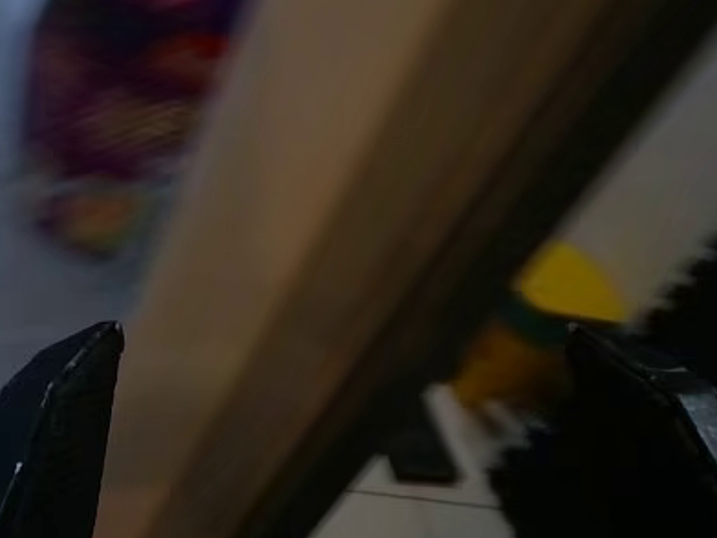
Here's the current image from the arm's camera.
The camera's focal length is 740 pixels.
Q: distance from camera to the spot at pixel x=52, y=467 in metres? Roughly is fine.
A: 0.08
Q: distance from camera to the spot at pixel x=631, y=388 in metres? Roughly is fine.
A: 0.09
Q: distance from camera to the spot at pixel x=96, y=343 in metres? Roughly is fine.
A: 0.09
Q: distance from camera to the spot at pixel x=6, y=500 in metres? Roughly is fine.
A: 0.07
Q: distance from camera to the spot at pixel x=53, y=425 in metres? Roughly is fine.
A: 0.08
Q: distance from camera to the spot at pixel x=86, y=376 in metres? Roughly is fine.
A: 0.09
